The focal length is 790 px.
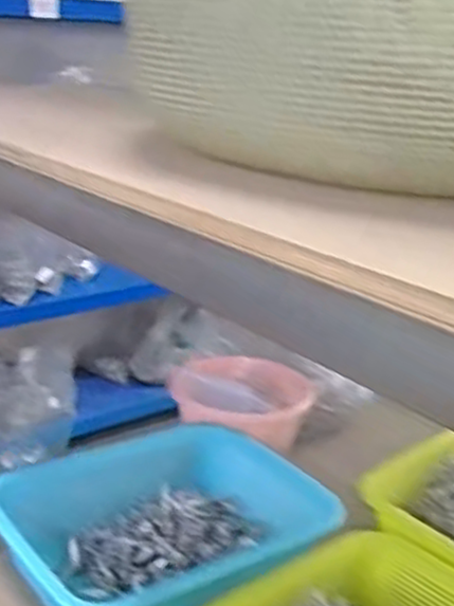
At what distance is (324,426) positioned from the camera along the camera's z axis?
90.6 cm

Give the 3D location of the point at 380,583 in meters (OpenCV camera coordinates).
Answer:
(0.118, 0.217, 0.622)

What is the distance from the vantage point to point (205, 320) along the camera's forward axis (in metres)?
2.665

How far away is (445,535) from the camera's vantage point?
68.7 centimetres

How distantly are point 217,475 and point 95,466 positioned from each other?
121mm

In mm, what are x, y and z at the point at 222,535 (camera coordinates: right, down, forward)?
(-4, 202, 689)

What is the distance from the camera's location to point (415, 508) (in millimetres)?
724

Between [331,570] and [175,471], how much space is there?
19.0cm

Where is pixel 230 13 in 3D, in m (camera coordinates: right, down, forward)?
(0.001, -0.115, 0.315)

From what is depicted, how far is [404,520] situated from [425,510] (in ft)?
0.118

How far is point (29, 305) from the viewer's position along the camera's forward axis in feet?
7.482

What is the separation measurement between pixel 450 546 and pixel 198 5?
0.516 m

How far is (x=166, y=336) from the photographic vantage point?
8.895 ft

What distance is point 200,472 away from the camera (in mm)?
756

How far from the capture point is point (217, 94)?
13.58 inches

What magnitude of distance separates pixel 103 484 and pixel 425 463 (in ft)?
0.988

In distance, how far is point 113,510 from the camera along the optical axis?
717 millimetres
